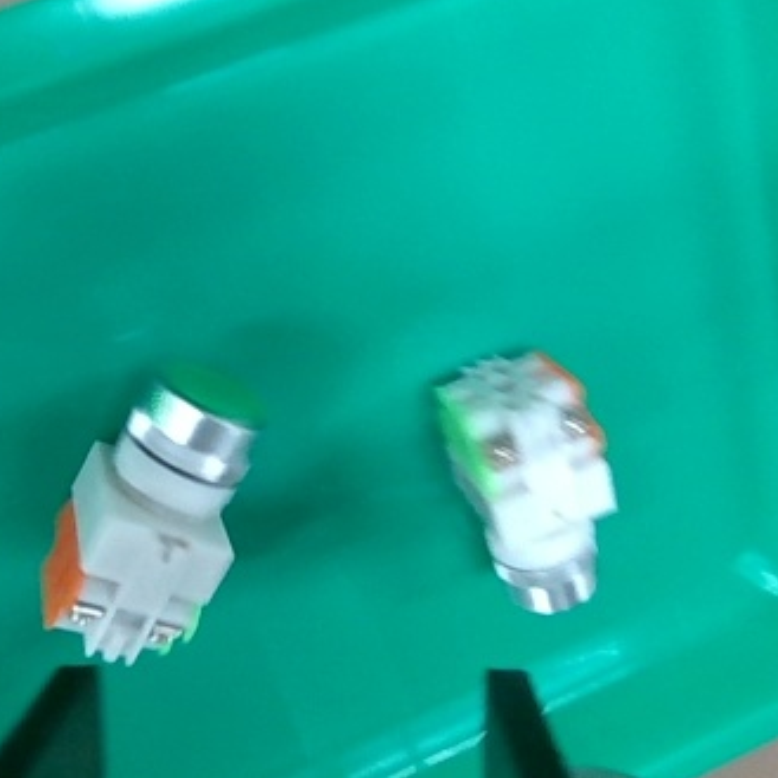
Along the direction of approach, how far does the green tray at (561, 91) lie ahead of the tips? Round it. 3 inches from the fingertips.
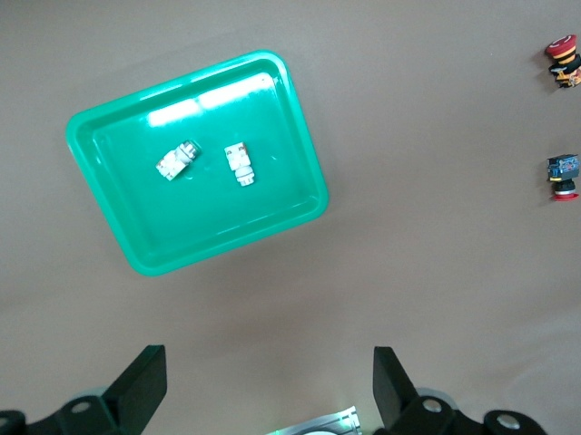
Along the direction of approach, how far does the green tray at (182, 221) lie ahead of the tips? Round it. 16 inches from the fingertips.
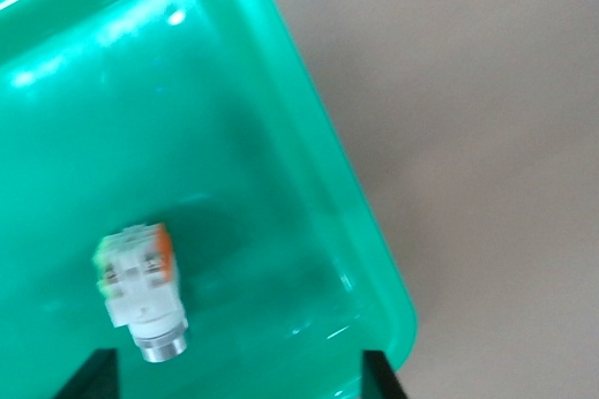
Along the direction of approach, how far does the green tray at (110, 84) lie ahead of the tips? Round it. 2 inches from the fingertips.
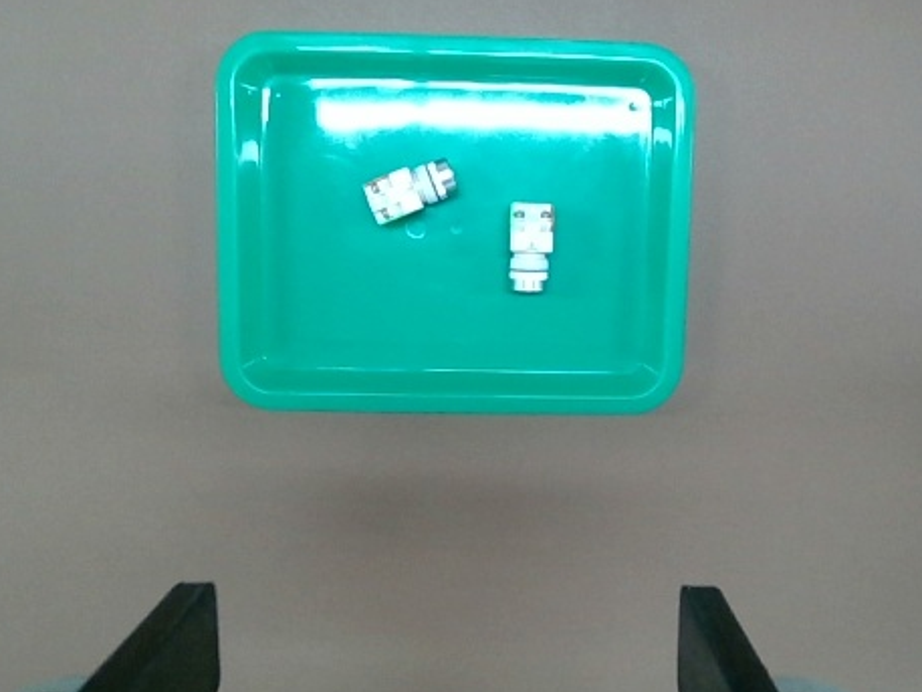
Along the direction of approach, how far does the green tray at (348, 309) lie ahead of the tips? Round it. 17 inches from the fingertips.
